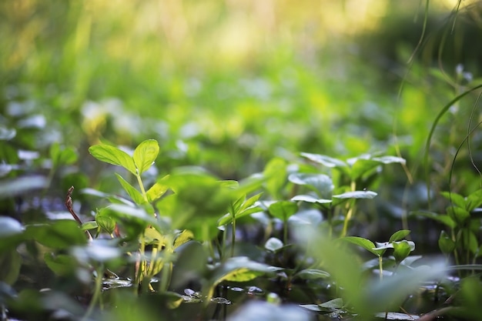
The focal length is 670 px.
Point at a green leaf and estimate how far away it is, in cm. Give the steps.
Location: (239, 270)
Edges: (212, 275), (269, 266)
Apparent span = √((269 − 212)² + (275 − 266)²) = 58 px
Physical span ≈ 4.2 cm
Depth = focal length × physical span / apparent span = 670 × 4.2 / 58 = 48.5 cm
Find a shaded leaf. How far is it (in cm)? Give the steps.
Location: (324, 160)
Edges: (300, 154), (347, 165)
Apparent span = √((347 − 300)² + (165 − 154)²) = 48 px
Physical span ≈ 4.6 cm
Depth = focal length × physical span / apparent span = 670 × 4.6 / 48 = 64.2 cm
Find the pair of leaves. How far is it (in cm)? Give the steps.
Location: (353, 163)
Edges: (301, 155), (404, 163)
Apparent span = √((404 − 301)² + (163 − 155)²) = 103 px
Physical span ≈ 9.7 cm
Depth = focal length × physical span / apparent span = 670 × 9.7 / 103 = 63.1 cm
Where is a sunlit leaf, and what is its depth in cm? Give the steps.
Location: (113, 156)
Edges: (89, 147), (136, 169)
Apparent span = √((136 − 89)² + (169 − 147)²) = 52 px
Physical span ≈ 4.1 cm
Depth = focal length × physical span / apparent span = 670 × 4.1 / 52 = 52.8 cm
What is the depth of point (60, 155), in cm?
68.5
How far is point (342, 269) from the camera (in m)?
0.438
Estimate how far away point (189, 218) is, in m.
0.466
